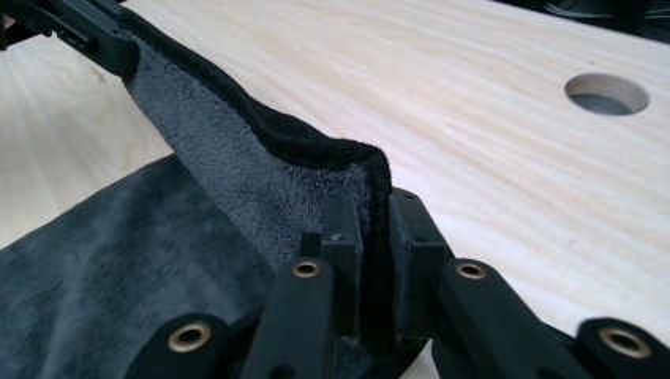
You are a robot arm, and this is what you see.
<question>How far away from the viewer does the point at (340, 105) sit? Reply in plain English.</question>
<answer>The depth of the point at (340, 105) is 26.7 cm.</answer>
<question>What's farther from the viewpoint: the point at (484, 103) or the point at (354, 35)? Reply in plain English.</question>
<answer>Ranking the point at (484, 103) and the point at (354, 35) by depth, the farther comes out as the point at (354, 35).</answer>
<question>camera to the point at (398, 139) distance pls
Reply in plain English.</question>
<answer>Looking through the camera, the point at (398, 139) is about 23.4 cm away.</answer>
